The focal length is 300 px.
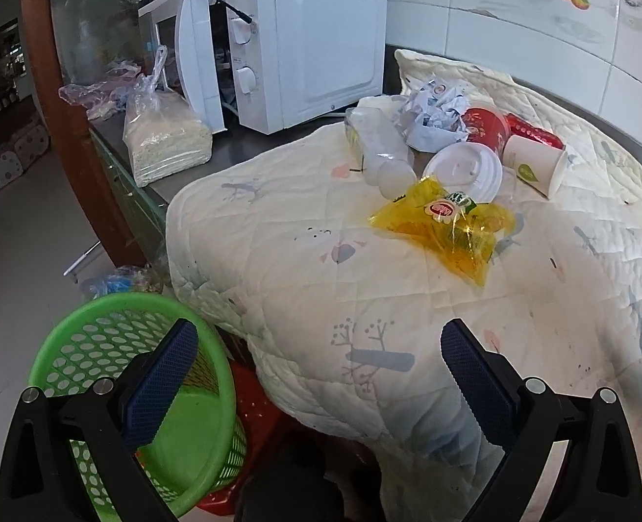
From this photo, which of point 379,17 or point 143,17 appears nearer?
point 379,17

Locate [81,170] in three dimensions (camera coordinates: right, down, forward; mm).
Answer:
(-856, -301, 787)

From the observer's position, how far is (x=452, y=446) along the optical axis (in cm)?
16.2

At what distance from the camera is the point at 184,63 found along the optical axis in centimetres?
32.0

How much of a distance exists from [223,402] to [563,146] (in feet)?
1.76

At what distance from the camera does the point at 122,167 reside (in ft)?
1.62

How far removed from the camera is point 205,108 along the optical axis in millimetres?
389

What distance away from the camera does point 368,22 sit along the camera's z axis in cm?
39.6

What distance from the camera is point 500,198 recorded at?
31.5 centimetres

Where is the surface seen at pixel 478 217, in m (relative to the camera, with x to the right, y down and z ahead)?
(0.123, -0.032, 0.211)

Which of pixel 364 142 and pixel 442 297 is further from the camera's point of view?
pixel 364 142

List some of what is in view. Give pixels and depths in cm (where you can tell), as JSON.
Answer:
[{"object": "white lid", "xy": [466, 170], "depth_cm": 25.3}, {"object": "white paper cup", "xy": [535, 162], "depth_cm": 30.3}, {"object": "yellow wrapper", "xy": [444, 224], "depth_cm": 21.1}, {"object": "white microwave", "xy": [312, 47], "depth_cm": 35.7}, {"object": "red stool", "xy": [258, 415], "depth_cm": 45.3}, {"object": "green mesh basket", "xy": [190, 430]}]

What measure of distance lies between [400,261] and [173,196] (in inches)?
10.95

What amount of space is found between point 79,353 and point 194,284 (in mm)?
199

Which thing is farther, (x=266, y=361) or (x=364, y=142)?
(x=364, y=142)

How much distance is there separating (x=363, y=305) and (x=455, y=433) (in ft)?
0.38

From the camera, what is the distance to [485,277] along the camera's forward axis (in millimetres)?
236

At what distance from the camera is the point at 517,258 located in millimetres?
251
